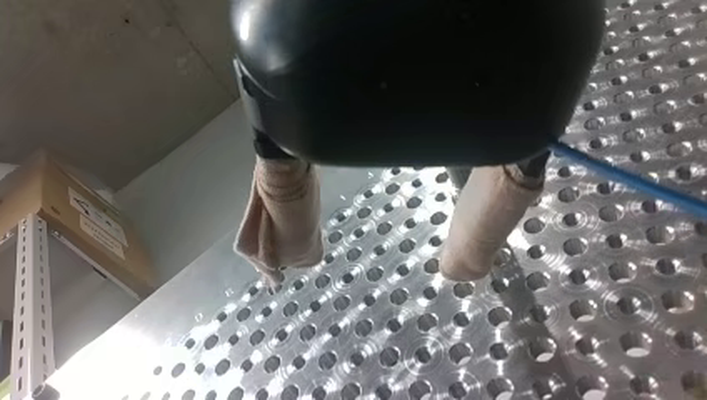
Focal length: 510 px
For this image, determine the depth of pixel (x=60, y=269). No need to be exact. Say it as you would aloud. One hundred twenty-eight centimetres.
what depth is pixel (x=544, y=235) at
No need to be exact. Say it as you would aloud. Twenty centimetres.
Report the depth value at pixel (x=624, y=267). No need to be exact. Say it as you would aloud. Eighteen centimetres.
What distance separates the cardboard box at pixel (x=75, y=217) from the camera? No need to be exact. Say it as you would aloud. One hundred thirty-eight centimetres.
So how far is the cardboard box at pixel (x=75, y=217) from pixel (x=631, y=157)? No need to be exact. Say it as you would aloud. One hundred forty-six centimetres.
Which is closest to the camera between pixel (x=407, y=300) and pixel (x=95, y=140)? Pixel (x=407, y=300).
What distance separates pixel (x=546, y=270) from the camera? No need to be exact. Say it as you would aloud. Nineteen centimetres.
